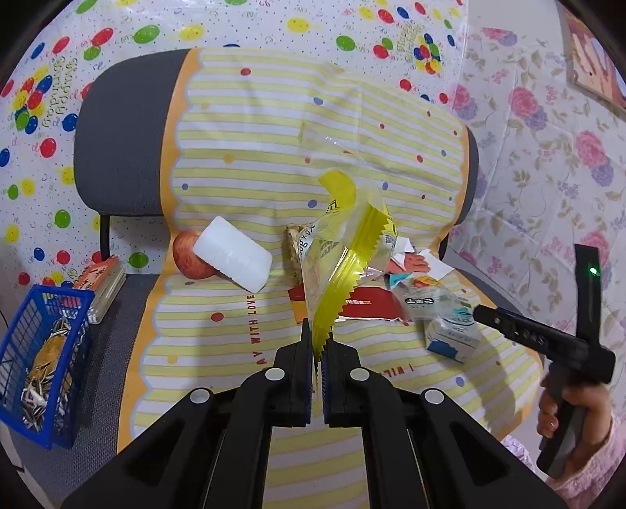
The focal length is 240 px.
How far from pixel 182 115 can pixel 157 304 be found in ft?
0.841

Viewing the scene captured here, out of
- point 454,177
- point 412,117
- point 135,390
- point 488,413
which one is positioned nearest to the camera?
point 135,390

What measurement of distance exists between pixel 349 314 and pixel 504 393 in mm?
250

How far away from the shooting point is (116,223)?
0.380 m

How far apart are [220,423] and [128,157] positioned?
361 mm

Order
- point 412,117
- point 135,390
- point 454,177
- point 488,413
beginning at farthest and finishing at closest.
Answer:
1. point 454,177
2. point 412,117
3. point 488,413
4. point 135,390

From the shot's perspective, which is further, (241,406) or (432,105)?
(432,105)

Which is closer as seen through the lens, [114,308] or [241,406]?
[241,406]

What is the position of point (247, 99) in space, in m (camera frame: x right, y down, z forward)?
(-0.094, -0.231, 0.265)

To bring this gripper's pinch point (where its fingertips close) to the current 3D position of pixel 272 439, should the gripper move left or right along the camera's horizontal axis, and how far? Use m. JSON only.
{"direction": "left", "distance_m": 0.033}

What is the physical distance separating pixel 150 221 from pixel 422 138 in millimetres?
580

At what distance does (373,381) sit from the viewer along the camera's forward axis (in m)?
0.072

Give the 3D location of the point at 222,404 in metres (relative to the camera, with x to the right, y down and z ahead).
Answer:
(-0.031, 0.045, 0.066)

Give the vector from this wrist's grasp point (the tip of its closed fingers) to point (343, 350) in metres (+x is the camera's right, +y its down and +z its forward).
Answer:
(0.012, -0.001, -0.037)

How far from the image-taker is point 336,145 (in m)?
0.328

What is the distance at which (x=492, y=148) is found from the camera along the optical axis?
0.533m

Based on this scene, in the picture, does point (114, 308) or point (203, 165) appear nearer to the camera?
point (114, 308)

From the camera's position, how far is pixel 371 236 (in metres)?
0.083

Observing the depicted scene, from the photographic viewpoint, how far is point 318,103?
29.2cm

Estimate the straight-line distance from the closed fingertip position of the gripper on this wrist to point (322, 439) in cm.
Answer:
10.8

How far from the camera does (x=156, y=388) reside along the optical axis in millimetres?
166

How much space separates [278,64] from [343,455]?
46.8 centimetres

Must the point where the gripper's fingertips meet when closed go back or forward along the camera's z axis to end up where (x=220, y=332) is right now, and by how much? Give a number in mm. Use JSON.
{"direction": "forward", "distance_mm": 112}

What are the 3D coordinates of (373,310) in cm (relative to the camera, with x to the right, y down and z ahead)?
(7.5, 5.6, 30.5)

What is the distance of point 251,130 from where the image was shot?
283 mm

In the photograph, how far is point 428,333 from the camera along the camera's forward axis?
0.904 feet

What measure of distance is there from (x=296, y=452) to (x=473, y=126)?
2.992ft
